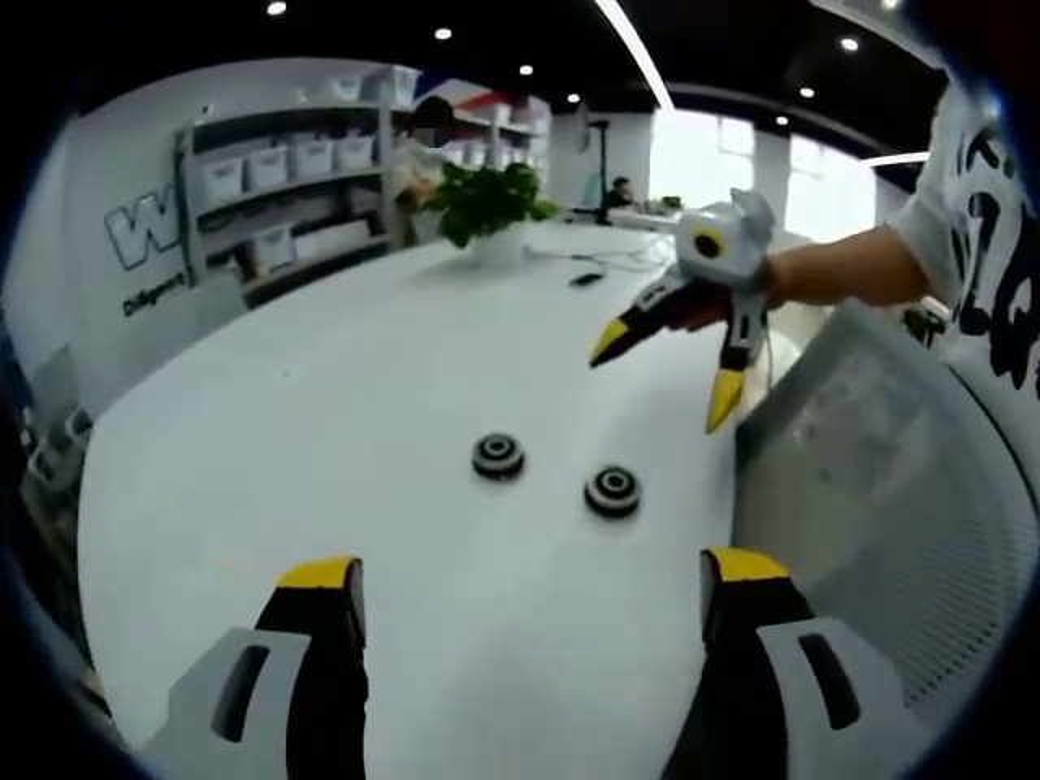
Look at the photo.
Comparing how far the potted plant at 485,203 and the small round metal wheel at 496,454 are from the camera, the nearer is the small round metal wheel.
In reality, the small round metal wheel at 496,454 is 0.04 m wide.
